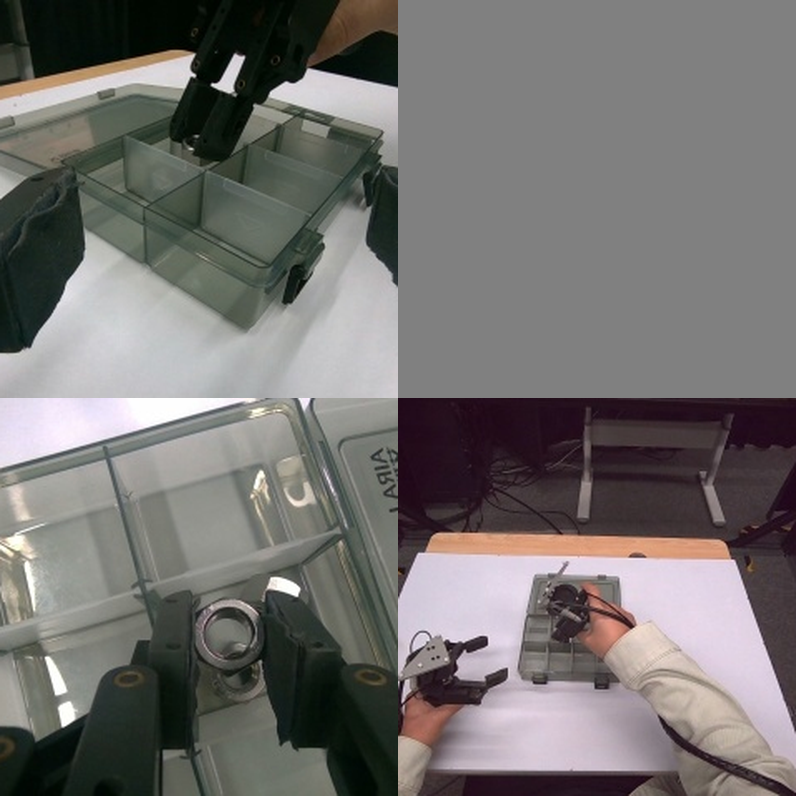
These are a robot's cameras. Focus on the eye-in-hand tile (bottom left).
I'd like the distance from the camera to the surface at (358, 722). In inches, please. Somewhere near 2.3 in.
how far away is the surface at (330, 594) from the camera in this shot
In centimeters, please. 15.1 cm, roughly.
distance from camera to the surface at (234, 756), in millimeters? Estimated at 143 mm.
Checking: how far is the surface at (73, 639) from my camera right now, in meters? Maybe 0.148 m.
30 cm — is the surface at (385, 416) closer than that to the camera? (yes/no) yes
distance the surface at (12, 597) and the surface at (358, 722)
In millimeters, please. That's roughly 140 mm.
